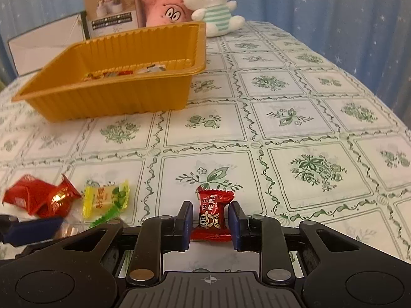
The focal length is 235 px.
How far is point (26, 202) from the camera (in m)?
0.163
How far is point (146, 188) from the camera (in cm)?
19.6
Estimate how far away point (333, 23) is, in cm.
65.3
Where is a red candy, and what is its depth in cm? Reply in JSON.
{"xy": [212, 214], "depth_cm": 13.8}
